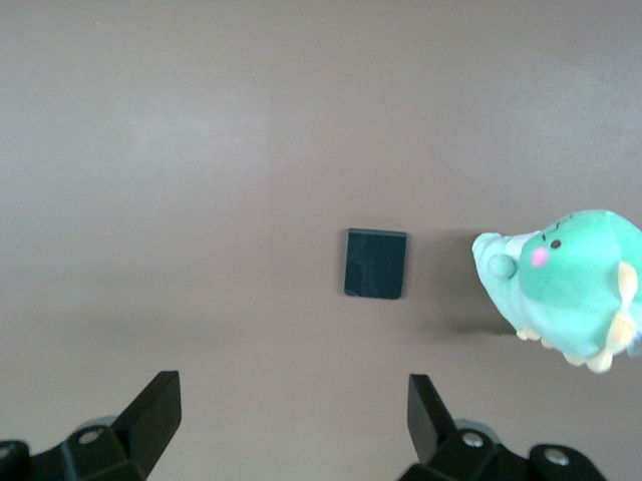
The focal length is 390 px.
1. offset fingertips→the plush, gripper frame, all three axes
202 mm to the right / 11 mm up / 145 mm forward
